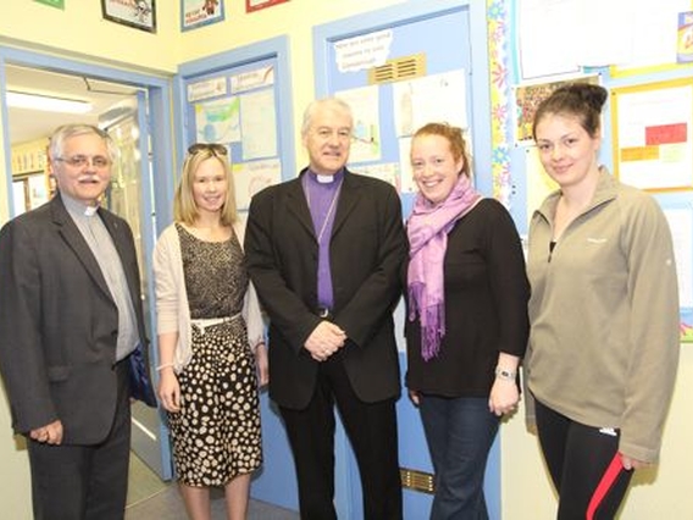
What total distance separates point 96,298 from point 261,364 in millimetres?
683

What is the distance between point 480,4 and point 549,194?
0.73 m

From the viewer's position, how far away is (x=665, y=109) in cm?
174

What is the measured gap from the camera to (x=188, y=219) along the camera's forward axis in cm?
212

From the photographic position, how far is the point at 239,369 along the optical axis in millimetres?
2120

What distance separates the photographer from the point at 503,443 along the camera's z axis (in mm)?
2124

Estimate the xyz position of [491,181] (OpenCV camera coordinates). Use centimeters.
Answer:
(50, -27, 207)

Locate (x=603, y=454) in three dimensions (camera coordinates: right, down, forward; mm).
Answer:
(597, 453, 1381)

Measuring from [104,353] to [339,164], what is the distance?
3.11ft

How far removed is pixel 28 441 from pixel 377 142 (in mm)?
1574

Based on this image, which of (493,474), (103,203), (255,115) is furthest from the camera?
(103,203)

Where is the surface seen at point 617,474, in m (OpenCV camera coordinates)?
(0.62, 0.49, 1.36)

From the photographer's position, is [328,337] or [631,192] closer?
[631,192]

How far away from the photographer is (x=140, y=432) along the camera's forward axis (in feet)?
11.2

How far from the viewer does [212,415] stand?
2.07 meters

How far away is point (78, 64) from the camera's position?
8.47 ft

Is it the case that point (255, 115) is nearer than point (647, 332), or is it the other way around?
point (647, 332)

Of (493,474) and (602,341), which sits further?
(493,474)

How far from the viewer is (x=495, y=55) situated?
2.01 metres

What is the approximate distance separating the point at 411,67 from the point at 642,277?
1.26 m

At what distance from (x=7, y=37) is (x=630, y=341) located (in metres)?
2.38

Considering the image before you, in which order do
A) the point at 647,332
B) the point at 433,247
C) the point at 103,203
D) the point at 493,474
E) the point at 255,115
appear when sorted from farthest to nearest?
the point at 103,203 → the point at 255,115 → the point at 493,474 → the point at 433,247 → the point at 647,332

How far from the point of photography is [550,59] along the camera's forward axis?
1.90 metres
